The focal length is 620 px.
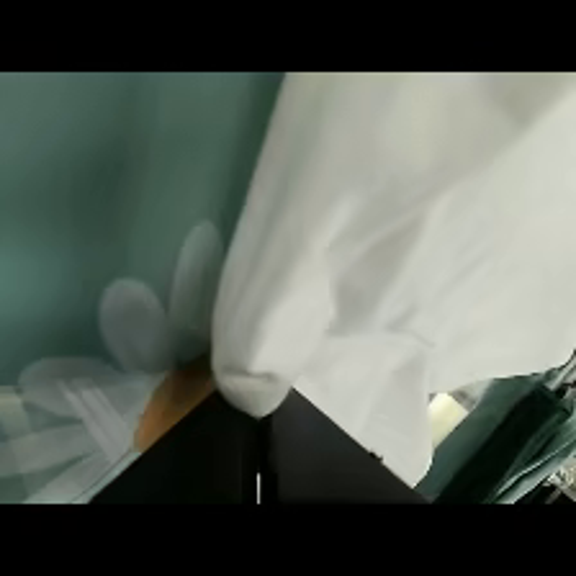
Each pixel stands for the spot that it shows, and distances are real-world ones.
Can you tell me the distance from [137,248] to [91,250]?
10 mm

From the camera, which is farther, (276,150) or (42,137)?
(276,150)

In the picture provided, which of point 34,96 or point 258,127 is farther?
point 258,127

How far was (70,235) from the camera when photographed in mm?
112

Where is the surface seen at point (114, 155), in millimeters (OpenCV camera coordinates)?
(-27, -25, 108)

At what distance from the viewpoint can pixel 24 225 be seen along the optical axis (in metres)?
0.104

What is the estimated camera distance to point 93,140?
10.3cm

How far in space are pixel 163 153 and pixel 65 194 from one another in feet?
0.065

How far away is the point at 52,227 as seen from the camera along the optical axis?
0.108 metres

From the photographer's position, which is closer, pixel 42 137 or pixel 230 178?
pixel 42 137

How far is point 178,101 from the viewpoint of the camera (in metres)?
0.110

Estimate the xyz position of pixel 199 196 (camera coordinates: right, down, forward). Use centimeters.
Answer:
(-1.4, -2.1, 12.7)

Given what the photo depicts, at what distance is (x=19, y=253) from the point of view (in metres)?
0.107

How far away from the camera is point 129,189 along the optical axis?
0.375 feet

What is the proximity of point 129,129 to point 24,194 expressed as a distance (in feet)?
0.068

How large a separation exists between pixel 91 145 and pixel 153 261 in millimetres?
32

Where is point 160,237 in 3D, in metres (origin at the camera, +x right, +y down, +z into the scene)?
(-0.022, -0.012, 0.127)

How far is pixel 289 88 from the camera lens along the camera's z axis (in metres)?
0.125

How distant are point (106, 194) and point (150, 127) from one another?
0.047 ft

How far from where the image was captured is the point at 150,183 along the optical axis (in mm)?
117
